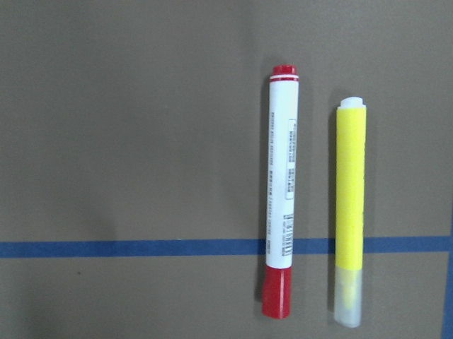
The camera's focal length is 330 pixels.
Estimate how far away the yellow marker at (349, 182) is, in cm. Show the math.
Actual size ≈ 13.2 cm
Edge pixels: (346, 325), (352, 97)
Apparent size = √((352 - 346)² + (325 - 97)²) = 228 px
Distance = focal length · actual size / apparent size = 330 · 13.2 / 228 = 19.1 cm
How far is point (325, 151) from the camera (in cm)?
19.3
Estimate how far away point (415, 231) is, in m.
0.200
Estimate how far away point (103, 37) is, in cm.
18.0
